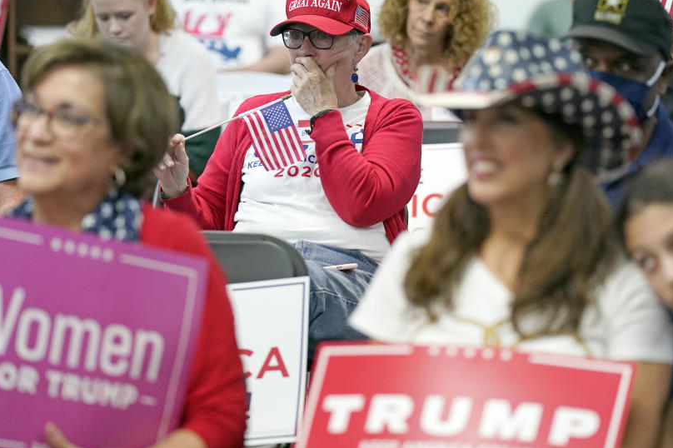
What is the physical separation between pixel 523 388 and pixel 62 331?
74 cm

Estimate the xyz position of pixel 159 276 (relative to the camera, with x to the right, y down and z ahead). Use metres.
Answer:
(-0.29, 0.09, 3.51)

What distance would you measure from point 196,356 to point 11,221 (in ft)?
1.51

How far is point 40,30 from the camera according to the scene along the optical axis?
1338 centimetres

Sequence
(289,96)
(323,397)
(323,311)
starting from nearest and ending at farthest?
1. (323,397)
2. (323,311)
3. (289,96)

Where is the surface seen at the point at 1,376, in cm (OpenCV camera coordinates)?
(-53, 24, 341)

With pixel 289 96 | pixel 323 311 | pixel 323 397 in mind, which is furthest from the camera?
pixel 289 96

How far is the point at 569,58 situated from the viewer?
3.59 metres

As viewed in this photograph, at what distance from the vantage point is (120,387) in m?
3.47

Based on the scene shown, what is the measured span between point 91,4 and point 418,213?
2.62m

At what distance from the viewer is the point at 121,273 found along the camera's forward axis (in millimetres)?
3472

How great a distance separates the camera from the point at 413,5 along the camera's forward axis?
9.52m

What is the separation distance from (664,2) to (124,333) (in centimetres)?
377

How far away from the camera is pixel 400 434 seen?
3.54 meters

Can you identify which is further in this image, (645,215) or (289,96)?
(289,96)

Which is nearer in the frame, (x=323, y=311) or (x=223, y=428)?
(x=223, y=428)

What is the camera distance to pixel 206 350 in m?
3.74

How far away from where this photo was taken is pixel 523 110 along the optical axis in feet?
12.1

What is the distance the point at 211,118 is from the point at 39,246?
21.3 feet

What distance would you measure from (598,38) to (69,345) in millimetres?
1616

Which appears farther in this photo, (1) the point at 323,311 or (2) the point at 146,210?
(1) the point at 323,311

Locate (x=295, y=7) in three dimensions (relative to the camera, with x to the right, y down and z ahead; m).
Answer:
(-0.13, -0.69, 6.93)

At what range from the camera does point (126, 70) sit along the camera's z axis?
3848 millimetres
